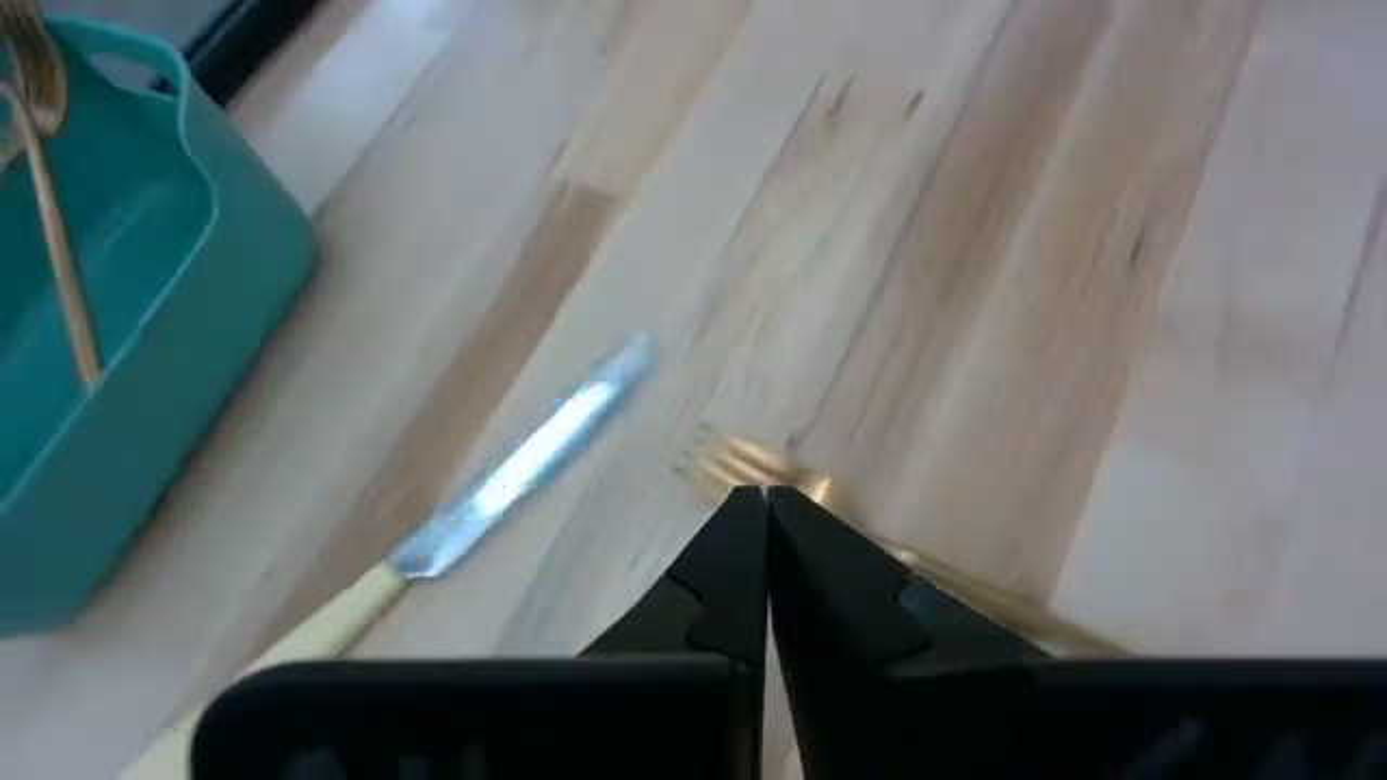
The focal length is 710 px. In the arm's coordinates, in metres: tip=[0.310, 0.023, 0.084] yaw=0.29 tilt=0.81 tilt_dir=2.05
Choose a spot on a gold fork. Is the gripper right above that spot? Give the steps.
Gold fork: pixel (746, 464)
Spot straight below the gripper: (807, 608)
Offset right in the picture ≈ -0.015 m
Offset up in the picture ≈ 0.043 m
Picture right, in the arm's axes = (cos(yaw), sin(yaw)) = (cos(0.29), sin(0.29)) = (0.958, 0.286)
Picture up, in the arm's axes = (-sin(yaw), cos(yaw)) = (-0.286, 0.958)
Move = offset right × picture right + offset up × picture up = -0.015 × (0.958, 0.286) + 0.043 × (-0.286, 0.958) = (-0.027, 0.037) m
Goal = tip + move = (0.310, 0.023) + (-0.027, 0.037) = (0.283, 0.060) m
Distance to move = √((-0.027)² + 0.037²) = 0.046 m
Lined up (within 0.02 m)? 0.046 ≥ 0.02, so no
